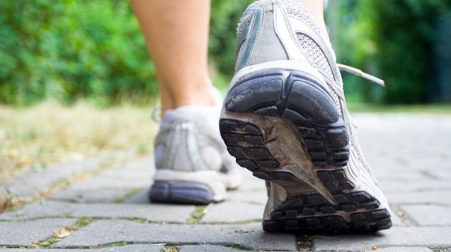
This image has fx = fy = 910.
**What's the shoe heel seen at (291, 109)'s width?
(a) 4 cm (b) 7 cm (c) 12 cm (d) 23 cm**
b

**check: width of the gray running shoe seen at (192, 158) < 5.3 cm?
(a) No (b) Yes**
a

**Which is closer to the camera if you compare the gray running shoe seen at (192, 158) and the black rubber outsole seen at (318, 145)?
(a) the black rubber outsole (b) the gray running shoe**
a

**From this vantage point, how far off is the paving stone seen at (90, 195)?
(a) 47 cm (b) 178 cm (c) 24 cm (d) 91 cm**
d

